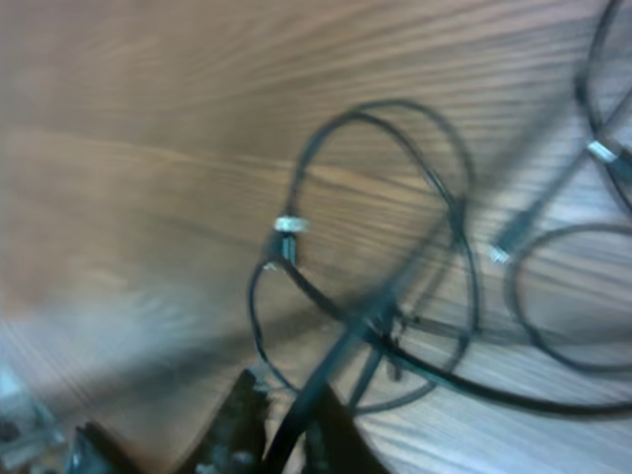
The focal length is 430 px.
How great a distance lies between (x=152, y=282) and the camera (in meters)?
0.465

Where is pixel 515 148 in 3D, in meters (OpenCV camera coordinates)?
(0.116, -0.052, 0.254)

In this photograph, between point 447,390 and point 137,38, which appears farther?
point 137,38

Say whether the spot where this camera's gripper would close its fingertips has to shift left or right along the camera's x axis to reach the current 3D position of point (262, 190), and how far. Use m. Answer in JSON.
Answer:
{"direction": "left", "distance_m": 0.041}

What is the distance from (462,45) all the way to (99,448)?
560 mm

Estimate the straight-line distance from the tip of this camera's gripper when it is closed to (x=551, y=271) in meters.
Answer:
0.202

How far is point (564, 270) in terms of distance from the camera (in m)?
0.240

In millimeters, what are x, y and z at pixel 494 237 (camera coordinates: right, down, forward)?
(106, 0, 261)

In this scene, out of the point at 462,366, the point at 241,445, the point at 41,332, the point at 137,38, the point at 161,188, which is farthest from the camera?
the point at 41,332

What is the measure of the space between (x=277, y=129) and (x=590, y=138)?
0.222 m

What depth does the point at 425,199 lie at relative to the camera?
285 mm

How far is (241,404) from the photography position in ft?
0.247

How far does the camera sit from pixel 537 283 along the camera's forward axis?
247 mm

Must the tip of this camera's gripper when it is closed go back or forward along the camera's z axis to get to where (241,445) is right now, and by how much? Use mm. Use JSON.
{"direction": "back", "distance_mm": 33}

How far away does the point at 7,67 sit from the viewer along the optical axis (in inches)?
28.45

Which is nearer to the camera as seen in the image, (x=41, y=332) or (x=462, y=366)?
(x=462, y=366)

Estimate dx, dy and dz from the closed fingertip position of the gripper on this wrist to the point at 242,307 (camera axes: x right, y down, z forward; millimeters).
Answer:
(-61, 29, 288)

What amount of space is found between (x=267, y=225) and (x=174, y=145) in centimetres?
15.7

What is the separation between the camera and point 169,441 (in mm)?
448

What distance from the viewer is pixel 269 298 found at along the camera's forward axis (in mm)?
365

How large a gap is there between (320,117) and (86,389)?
48.2cm

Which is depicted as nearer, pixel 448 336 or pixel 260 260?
pixel 448 336

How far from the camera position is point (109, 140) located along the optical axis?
0.515 meters

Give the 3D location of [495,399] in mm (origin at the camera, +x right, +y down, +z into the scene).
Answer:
(107, 97, 261)

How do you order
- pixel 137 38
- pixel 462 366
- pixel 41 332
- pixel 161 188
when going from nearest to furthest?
1. pixel 462 366
2. pixel 161 188
3. pixel 137 38
4. pixel 41 332

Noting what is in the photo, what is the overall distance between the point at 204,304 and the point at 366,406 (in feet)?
0.611

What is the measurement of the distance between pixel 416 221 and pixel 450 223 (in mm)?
23
